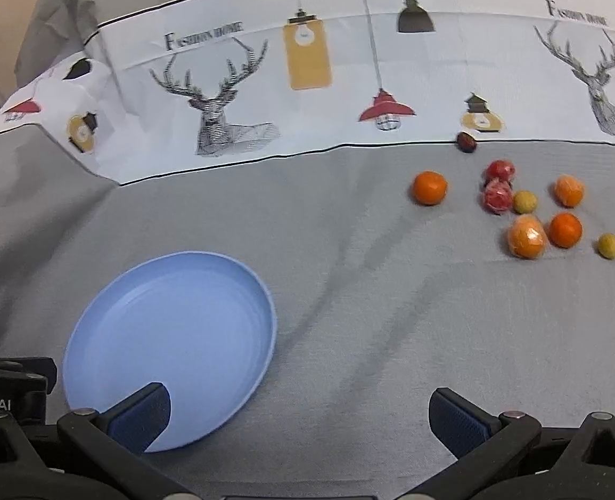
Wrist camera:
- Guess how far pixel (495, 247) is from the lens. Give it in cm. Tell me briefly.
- About 36.5 cm.
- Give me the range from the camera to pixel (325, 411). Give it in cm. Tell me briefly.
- Depth: 27.2 cm.
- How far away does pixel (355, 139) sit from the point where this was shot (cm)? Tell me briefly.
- Roughly 52.9 cm.
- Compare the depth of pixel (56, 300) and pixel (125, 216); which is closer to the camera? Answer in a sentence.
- Pixel (56, 300) is in front.
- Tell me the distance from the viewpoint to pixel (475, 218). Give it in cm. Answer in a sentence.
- It's roughly 39.6 cm from the lens.
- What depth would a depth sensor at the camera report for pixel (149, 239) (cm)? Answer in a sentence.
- It's about 45.3 cm away.
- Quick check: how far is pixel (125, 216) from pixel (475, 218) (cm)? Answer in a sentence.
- That's roughly 42.9 cm.
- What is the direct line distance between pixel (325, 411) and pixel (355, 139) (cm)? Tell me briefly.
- roughly 37.4 cm
